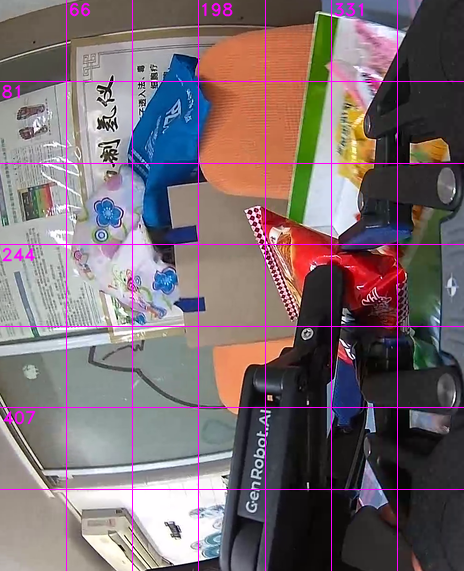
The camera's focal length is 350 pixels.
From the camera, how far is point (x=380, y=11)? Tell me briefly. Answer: The distance between the lens and point (x=380, y=11) is 23.6 cm.
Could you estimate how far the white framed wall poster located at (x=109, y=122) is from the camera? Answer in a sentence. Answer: The z-distance from the camera to the white framed wall poster located at (x=109, y=122) is 85.1 cm.
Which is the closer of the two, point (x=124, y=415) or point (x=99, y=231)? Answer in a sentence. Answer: Comparing how far point (x=124, y=415) and point (x=99, y=231) are from the camera, the nearer is point (x=99, y=231).
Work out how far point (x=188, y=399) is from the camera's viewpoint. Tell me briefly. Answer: Along the camera's viewing axis, point (x=188, y=399) is 130.9 cm out.
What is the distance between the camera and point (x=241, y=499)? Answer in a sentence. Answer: Relative to the camera, point (x=241, y=499) sits at a depth of 9.0 cm.
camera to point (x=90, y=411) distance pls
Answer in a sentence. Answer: Seen from the camera, point (x=90, y=411) lies at a depth of 124.3 cm.
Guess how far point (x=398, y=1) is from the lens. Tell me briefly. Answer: The photo places point (x=398, y=1) at a depth of 20.6 cm.
